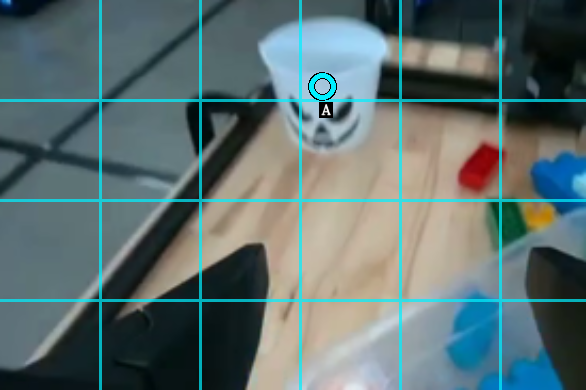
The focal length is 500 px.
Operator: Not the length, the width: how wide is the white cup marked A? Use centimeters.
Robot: Approx. 12.5 cm
